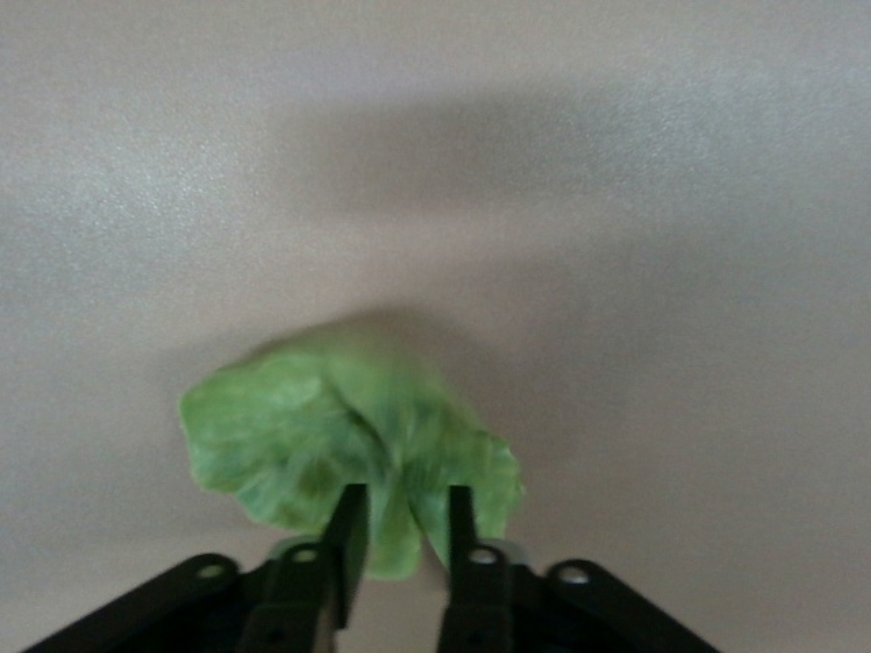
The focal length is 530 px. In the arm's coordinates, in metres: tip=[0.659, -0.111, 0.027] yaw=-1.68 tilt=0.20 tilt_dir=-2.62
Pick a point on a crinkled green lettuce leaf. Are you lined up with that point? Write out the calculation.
Crinkled green lettuce leaf: pixel (304, 421)
Going straight down, the gripper lands at: (405, 520)
Error right in the image ~ -0.030 m
Error up in the image ~ 0.033 m
Image right, in the arm's axes = (cos(yaw), sin(yaw)) = (cos(-1.68), sin(-1.68)) = (-0.109, -0.994)
Image up, in the arm's axes = (-sin(yaw), cos(yaw)) = (0.994, -0.109)
Move = error right * image right + error up * image up = -0.030 * (-0.109, -0.994) + 0.033 * (0.994, -0.109) = (0.036, 0.026) m
New position = tip + move = (0.659, -0.111) + (0.036, 0.026) = (0.695, -0.085) m
Distance to move = sqrt(0.036**2 + 0.026**2) = 0.044 m
Lined up (within 0.02 m)? 0.044 >= 0.02, so no
